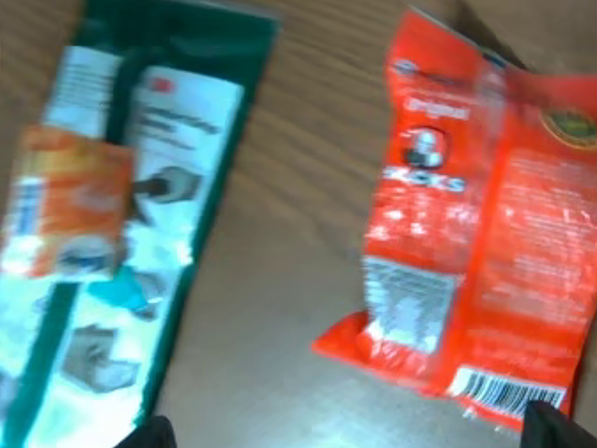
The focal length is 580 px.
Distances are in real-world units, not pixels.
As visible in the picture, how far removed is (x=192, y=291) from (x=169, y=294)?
0.012 meters

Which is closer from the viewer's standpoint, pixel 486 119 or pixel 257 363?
pixel 486 119

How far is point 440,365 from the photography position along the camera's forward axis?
0.718ft

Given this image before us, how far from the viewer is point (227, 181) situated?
31.1 centimetres

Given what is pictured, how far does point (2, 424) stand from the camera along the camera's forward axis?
13.27 inches

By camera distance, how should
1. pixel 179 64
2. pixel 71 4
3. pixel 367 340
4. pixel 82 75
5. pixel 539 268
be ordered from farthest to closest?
pixel 71 4 > pixel 82 75 > pixel 179 64 > pixel 367 340 > pixel 539 268

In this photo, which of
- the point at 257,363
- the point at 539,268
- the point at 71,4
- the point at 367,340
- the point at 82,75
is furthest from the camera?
the point at 71,4

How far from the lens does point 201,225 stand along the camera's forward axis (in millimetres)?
309

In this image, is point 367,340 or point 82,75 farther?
point 82,75

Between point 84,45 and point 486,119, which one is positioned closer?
point 486,119

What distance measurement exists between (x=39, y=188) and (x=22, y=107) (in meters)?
0.131

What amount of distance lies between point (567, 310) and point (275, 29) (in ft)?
0.666

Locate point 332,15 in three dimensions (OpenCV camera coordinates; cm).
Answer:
(1.8, -10.6, 29.7)

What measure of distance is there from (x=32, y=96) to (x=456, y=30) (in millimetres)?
266

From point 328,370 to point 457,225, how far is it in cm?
10.2

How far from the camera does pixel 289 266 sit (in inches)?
11.43

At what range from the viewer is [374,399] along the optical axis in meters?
0.264

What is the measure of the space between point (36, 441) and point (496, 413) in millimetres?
253

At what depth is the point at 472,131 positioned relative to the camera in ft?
0.721

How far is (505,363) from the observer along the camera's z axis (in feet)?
0.700

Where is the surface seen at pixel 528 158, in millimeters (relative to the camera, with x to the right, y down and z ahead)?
(87, -25, 213)

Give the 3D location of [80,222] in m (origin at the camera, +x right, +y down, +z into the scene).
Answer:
(-0.107, -0.001, 0.291)

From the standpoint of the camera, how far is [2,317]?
35.2cm
